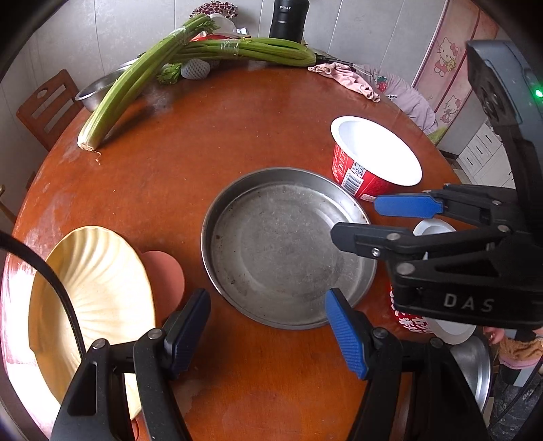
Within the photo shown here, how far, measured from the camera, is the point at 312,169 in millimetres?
219

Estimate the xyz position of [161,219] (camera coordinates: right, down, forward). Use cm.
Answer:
(-9.8, -1.6, 17.1)

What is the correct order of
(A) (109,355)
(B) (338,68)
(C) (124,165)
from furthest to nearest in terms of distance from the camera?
(B) (338,68) → (C) (124,165) → (A) (109,355)

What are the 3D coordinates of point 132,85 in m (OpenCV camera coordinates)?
(-0.211, -0.235, 0.203)

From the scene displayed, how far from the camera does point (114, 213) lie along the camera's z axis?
0.168m

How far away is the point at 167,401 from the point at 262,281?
11.7 centimetres

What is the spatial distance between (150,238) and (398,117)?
52.8 centimetres

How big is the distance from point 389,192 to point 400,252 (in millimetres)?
126

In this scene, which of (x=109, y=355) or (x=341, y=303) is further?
(x=341, y=303)

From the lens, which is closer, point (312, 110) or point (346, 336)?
point (346, 336)

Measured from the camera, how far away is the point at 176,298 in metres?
0.116

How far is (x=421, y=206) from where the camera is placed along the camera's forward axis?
4.89 inches

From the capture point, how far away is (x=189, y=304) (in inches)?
3.73

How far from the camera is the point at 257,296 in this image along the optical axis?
0.486 feet

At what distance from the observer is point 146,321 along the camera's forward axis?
10.2 cm

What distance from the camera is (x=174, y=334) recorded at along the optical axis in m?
0.071

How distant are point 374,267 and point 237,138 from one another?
0.676ft

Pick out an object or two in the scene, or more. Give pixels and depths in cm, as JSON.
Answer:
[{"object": "round table", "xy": [238, 129], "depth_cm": 24.1}]
